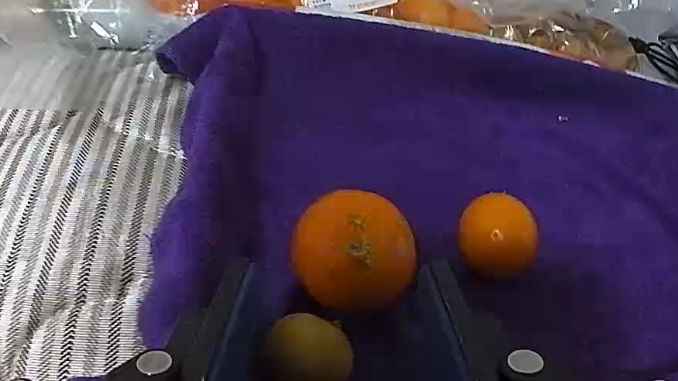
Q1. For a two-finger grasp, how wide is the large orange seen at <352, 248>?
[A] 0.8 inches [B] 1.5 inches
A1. [B]

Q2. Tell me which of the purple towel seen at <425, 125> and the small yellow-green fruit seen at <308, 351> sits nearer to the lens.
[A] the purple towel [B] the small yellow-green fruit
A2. [B]

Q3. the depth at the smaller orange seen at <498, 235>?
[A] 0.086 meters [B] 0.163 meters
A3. [B]

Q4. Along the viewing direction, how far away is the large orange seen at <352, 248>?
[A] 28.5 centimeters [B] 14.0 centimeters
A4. [B]

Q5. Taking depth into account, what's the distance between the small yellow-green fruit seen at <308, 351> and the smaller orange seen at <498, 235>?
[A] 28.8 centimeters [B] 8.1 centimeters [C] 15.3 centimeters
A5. [B]

